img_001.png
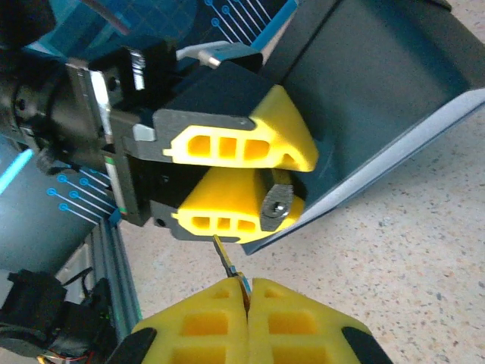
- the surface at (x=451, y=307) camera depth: 20 centimeters.
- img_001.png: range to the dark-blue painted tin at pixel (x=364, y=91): 12 centimeters.
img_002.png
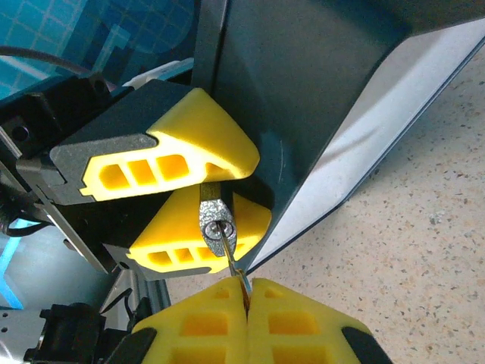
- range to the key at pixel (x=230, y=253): 11 centimeters.
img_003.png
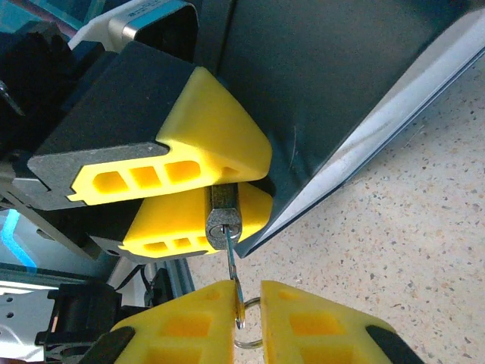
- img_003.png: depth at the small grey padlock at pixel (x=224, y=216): 10 centimeters.
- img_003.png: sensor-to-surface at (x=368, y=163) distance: 25 centimeters.
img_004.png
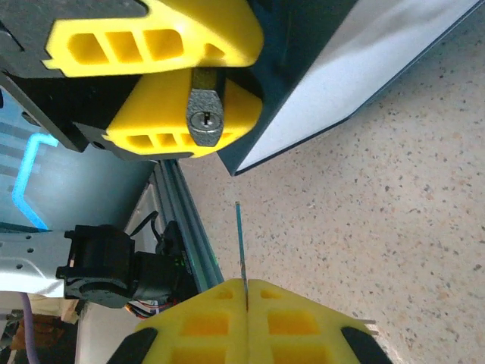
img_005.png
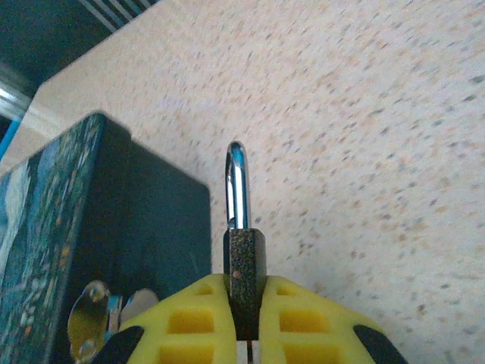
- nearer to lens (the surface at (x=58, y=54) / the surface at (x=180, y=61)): The surface at (x=180, y=61).
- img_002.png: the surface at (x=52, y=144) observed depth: 12 centimeters.
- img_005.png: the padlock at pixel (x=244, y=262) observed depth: 8 centimeters.
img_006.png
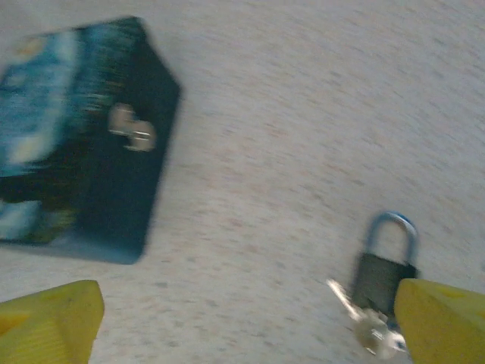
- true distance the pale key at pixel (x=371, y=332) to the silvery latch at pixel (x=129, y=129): 19 centimeters.
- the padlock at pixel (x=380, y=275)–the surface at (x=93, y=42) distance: 25 centimeters.
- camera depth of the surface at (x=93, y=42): 22 centimeters.
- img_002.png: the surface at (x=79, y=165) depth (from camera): 10 centimeters.
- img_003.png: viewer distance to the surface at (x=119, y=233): 12 centimeters.
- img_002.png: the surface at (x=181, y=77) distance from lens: 18 centimeters.
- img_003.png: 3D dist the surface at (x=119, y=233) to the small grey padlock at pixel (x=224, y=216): 5 centimeters.
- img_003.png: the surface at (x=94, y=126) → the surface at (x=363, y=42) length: 8 centimeters.
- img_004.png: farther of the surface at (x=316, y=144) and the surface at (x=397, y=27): The surface at (x=316, y=144).
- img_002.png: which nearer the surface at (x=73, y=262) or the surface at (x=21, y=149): The surface at (x=21, y=149).
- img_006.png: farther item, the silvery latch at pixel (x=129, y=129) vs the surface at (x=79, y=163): The silvery latch at pixel (x=129, y=129).
